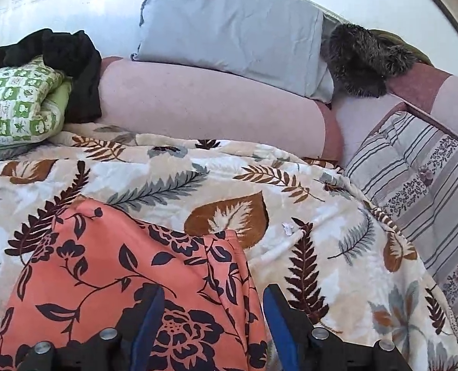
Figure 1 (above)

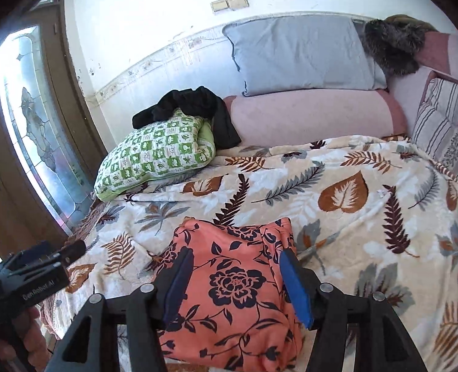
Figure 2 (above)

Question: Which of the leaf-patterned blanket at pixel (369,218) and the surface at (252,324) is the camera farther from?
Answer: The leaf-patterned blanket at pixel (369,218)

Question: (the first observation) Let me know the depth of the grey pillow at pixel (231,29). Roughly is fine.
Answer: Approximately 59 cm

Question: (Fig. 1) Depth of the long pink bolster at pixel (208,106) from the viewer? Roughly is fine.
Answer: Approximately 56 cm

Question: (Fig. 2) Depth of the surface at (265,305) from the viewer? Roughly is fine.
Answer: Approximately 19 cm

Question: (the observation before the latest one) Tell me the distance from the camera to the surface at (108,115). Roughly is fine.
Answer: Approximately 49 cm

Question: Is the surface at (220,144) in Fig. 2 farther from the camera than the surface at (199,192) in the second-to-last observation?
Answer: Yep

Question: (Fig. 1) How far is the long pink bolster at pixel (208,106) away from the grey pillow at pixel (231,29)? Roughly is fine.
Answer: Approximately 28 cm

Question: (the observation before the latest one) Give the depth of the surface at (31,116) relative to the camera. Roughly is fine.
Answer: Approximately 33 cm

